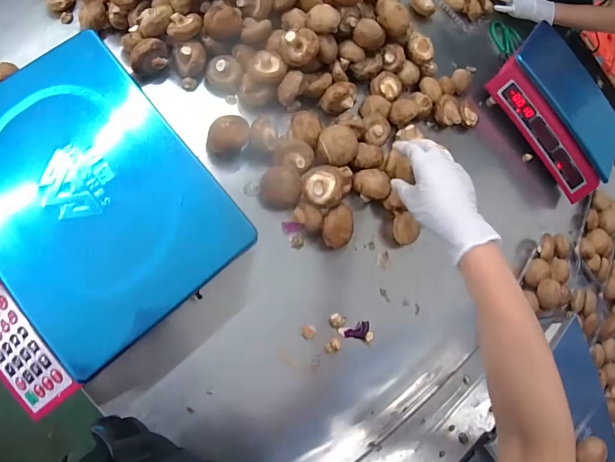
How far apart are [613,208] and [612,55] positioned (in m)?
0.987

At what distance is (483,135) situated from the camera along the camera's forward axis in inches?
28.25

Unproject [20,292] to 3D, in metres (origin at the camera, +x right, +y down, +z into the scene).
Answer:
(-0.251, 0.058, 0.312)

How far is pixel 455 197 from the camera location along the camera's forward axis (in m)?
0.415

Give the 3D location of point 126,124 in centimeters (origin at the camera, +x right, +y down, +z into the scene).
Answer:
(-17.3, -10.2, 37.4)

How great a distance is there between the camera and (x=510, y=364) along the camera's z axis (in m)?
0.315

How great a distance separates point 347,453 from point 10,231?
473 mm

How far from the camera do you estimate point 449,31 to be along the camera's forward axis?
756mm

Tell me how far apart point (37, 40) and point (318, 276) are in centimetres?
50.5

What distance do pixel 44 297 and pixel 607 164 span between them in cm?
89.8

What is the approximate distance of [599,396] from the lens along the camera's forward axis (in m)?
0.468

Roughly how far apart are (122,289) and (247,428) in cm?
24.2

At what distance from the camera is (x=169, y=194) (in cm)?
37.9

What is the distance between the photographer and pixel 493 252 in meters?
0.382

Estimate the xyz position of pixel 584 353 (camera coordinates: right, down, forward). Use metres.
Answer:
(0.380, 0.168, 0.475)

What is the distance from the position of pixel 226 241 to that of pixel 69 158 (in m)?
0.169

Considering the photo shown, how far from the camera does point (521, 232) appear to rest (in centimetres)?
71.7

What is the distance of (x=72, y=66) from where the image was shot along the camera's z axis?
36.7cm
